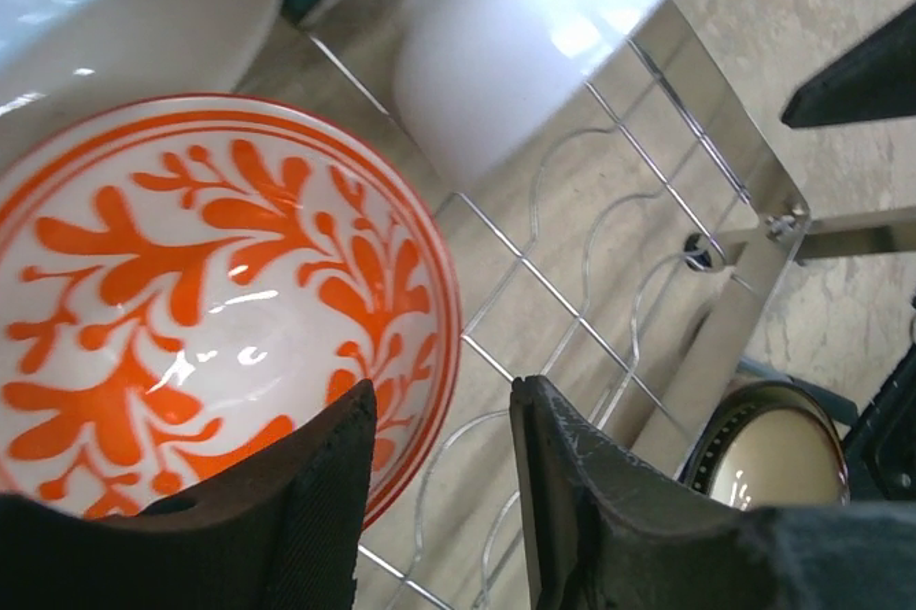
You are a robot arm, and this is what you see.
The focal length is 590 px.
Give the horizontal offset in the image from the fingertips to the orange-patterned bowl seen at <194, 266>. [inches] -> 3.0 in left
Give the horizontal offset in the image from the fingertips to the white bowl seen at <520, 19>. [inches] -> 0.6 in right
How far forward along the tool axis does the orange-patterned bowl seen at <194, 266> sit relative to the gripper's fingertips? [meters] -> 0.036 m
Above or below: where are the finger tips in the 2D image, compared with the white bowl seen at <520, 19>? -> Below
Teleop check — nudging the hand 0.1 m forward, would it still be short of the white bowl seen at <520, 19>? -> No
